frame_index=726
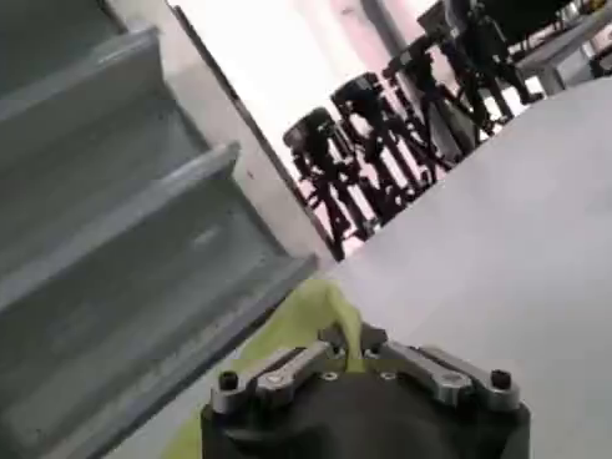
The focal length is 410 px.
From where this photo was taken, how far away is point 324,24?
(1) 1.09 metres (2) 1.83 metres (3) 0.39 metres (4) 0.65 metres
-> (2)
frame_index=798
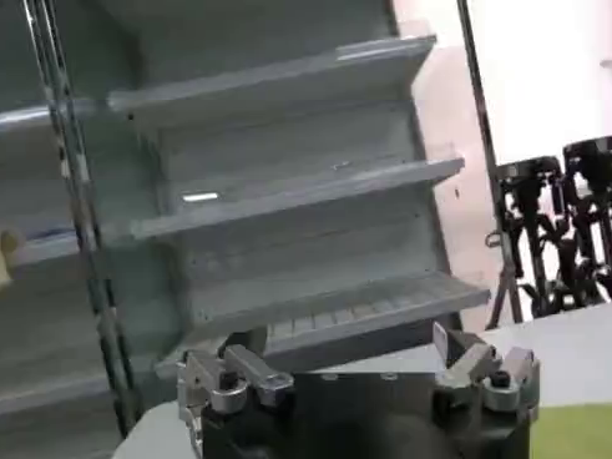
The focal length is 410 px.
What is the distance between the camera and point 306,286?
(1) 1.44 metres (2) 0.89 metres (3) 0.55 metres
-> (1)
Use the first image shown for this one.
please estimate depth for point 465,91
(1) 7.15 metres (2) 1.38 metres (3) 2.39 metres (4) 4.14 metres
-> (2)
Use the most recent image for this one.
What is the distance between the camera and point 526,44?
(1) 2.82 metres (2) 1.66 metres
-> (2)
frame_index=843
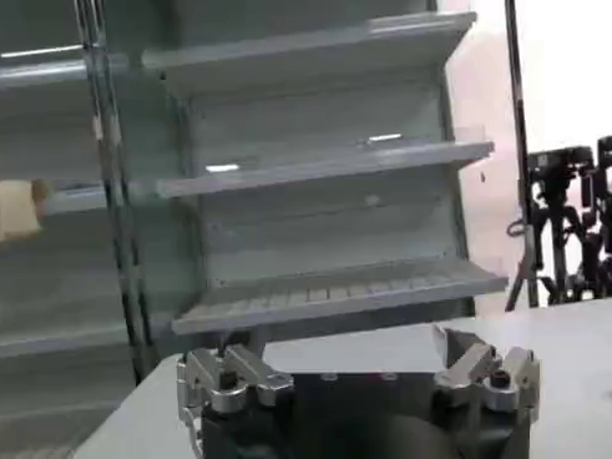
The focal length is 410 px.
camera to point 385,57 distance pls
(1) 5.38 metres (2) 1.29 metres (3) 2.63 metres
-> (2)
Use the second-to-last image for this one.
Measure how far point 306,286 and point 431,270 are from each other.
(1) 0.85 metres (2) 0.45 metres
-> (2)
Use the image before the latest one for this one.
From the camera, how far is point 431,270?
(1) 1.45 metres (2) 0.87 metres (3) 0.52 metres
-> (1)
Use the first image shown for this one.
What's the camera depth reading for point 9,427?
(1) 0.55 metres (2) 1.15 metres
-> (2)
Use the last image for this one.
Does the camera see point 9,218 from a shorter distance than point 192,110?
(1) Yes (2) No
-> (1)
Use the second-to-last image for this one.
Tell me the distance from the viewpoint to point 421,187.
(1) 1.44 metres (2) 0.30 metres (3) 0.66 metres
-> (1)
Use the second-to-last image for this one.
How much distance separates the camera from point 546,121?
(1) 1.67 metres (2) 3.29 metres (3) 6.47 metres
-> (1)
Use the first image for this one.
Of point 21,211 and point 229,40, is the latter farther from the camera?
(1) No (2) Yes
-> (2)
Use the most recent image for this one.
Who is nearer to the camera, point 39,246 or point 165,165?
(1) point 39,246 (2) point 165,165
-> (2)
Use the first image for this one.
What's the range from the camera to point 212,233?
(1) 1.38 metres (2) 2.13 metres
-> (1)
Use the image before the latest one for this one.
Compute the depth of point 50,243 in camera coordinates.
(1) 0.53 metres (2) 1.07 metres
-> (2)
